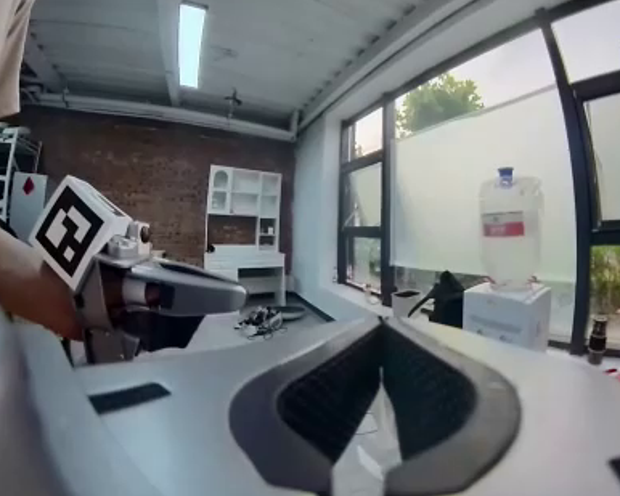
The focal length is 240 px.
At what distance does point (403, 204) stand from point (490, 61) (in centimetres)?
149.0

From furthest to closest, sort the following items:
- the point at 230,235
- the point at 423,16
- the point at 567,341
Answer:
the point at 230,235
the point at 423,16
the point at 567,341

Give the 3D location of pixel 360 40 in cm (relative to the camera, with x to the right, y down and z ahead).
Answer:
(35.8, -196.4, 176.9)

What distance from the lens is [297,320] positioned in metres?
2.990

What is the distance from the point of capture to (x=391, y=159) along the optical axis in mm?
2230

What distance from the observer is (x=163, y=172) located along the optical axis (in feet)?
10.772

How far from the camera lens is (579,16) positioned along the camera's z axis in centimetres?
43.5

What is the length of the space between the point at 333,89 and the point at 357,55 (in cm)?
54.7

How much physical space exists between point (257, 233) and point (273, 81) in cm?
207.1

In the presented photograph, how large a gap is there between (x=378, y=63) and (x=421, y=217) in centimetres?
156.1

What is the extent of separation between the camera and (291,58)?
7.158 ft

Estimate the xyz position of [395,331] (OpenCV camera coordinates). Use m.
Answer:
(0.036, 0.038, 0.102)

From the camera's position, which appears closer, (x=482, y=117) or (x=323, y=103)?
(x=482, y=117)

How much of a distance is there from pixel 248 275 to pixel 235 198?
43.74 inches

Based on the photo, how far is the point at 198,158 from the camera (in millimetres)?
3410

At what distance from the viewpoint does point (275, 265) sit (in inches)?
132.32

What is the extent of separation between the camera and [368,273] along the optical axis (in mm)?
2738

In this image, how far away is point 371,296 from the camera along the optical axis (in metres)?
2.457

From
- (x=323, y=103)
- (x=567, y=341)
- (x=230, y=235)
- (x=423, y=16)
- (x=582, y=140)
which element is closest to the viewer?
(x=582, y=140)

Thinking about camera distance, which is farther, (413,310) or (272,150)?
(272,150)

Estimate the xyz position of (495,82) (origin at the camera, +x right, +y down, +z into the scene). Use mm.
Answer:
(1288, -1190, 1131)

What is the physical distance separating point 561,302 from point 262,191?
11.695 ft

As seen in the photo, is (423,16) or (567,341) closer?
(567,341)
